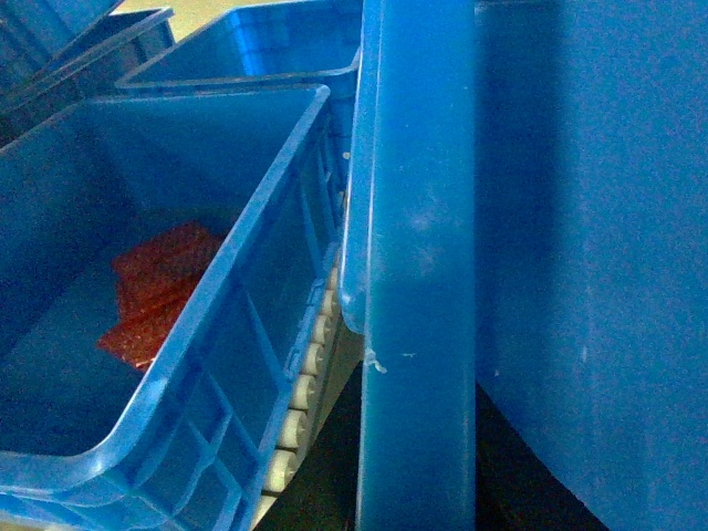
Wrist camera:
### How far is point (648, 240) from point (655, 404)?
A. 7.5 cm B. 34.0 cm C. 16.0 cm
A. 7.5 cm

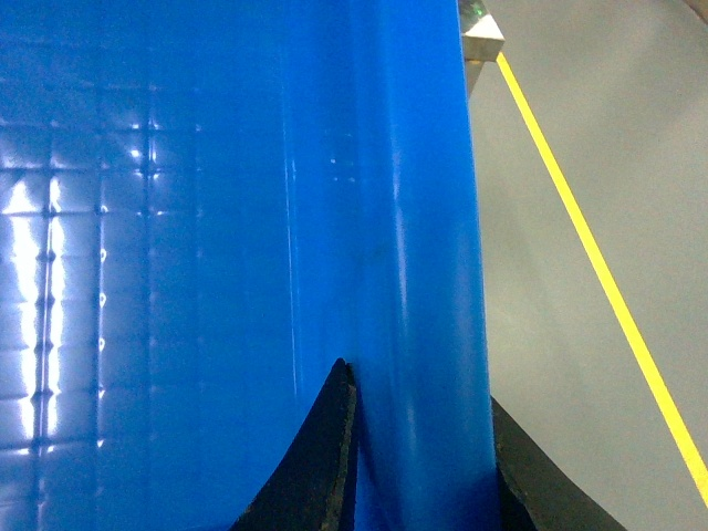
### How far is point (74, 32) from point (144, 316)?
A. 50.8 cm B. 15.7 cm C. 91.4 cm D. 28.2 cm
B. 15.7 cm

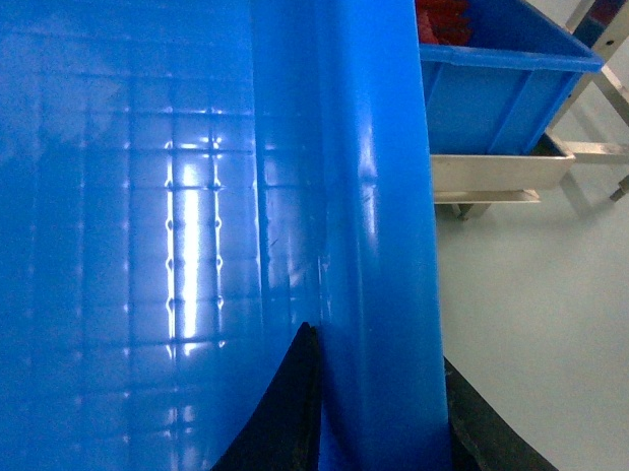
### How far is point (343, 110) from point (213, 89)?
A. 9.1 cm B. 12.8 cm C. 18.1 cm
C. 18.1 cm

